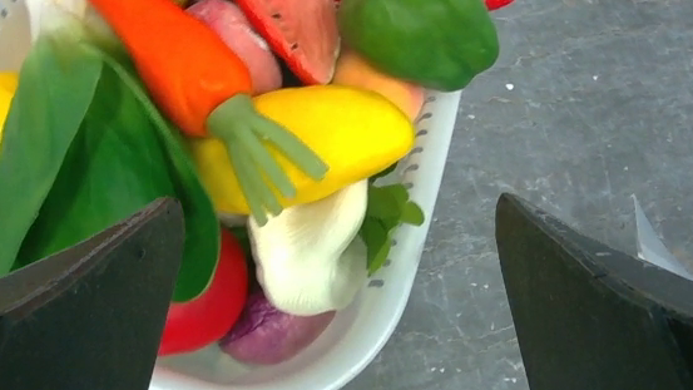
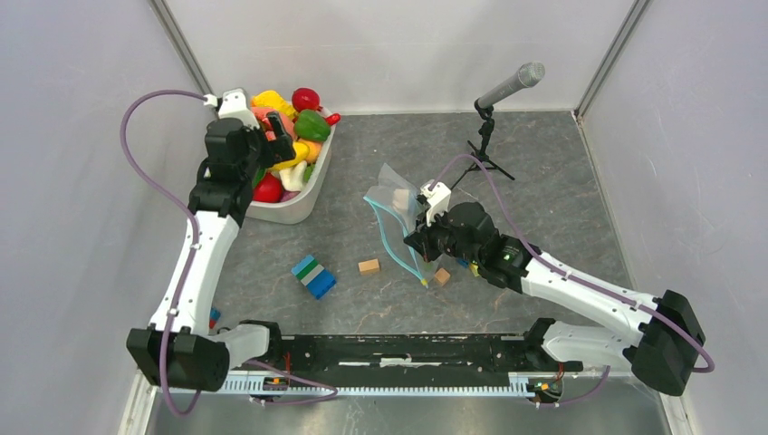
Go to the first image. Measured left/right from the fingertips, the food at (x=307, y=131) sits 1.5 centimeters to the left.
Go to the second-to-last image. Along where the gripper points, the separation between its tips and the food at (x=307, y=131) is 8.8 centimeters.
